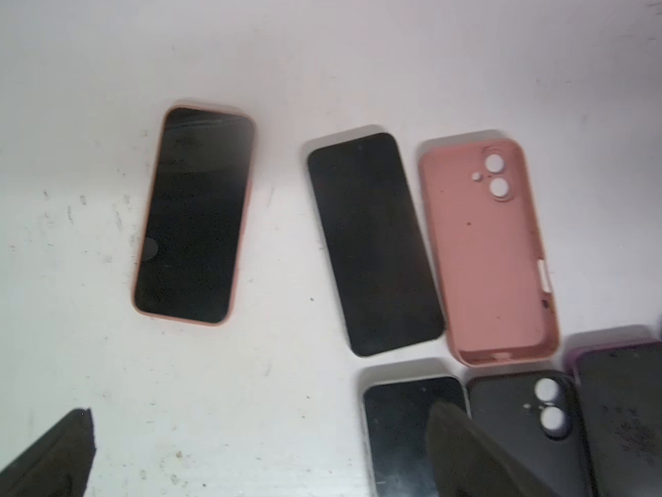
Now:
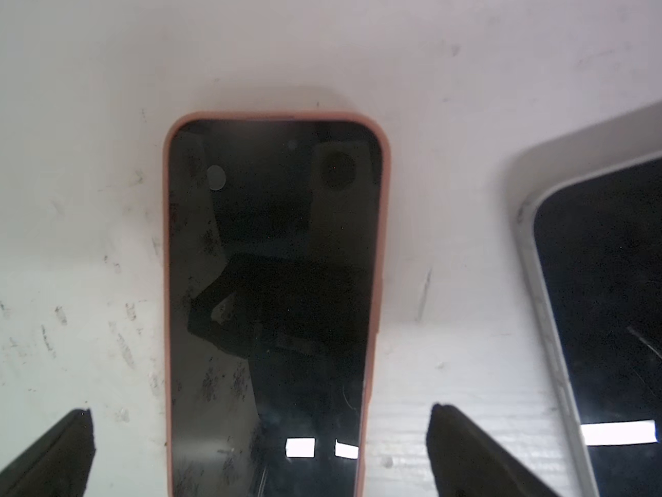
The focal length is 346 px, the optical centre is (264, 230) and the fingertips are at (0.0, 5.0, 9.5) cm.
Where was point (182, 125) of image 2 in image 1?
[174, 109]
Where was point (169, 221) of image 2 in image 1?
[158, 156]
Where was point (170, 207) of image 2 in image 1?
[162, 143]
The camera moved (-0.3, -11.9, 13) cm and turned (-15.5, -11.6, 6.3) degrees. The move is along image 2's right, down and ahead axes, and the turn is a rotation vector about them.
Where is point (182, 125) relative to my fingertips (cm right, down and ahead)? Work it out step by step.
Same point in image 1: (174, 109)
Lens distortion: small, but non-square pixels can throw off triangulation
Estimated depth ≈ 11.4 cm
Right of the camera ≈ -2.7 cm
Down from the camera ≈ -3.2 cm
From the fingertips = (right, down, depth) - fingertips = (-2.7, -3.2, 11.4) - (0.0, 5.0, 9.5) = (-2.7, -8.2, 1.9) cm
Would closing now pinch that exact spot? no
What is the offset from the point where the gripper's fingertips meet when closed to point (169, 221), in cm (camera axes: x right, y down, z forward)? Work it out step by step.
Same point in image 1: (158, 156)
Lens distortion: small, but non-square pixels can throw off triangulation
Estimated depth ≈ 12.1 cm
Right of the camera = (x - centre x) · depth / focal length = (169 - 264) · 12.1 / 346 = -3.3 cm
Down from the camera = (y - centre y) · depth / focal length = (221 - 230) · 12.1 / 346 = -0.3 cm
From the fingertips = (right, down, depth) - fingertips = (-3.3, -0.3, 12.1) - (0.0, 5.0, 9.5) = (-3.3, -5.3, 2.6) cm
Would closing now pinch that exact spot? no
